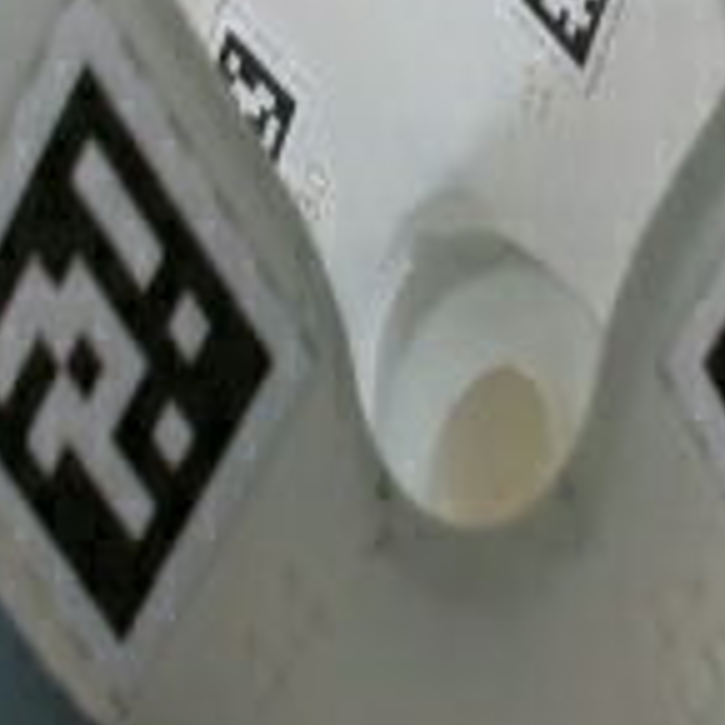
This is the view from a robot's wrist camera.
**Question:** The spot at pixel [547, 107] is how far from the camera?
**Answer:** Around 20.9 cm

**Question:** How far is the spot at pixel [547, 107] from the spot at pixel [42, 222]?
**Answer:** Around 16.7 cm

**Question:** Need depth of the spot at pixel [97, 327] from the camera.
**Answer:** Around 6.5 cm

**Question:** Depth of the spot at pixel [627, 627] from the viewer?
**Answer:** Around 6.7 cm

